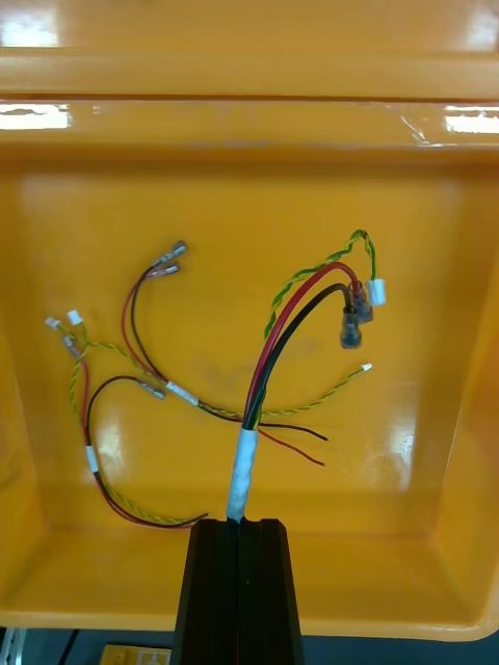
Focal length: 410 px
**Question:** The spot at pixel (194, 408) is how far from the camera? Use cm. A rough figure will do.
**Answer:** 28

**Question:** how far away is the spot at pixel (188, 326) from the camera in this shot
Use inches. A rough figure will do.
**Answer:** 10

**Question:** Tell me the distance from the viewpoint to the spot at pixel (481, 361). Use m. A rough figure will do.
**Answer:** 0.26

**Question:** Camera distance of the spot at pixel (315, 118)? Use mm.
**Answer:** 157

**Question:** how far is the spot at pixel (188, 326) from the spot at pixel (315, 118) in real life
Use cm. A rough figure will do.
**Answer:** 14

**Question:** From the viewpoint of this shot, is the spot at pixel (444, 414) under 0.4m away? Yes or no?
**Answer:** yes

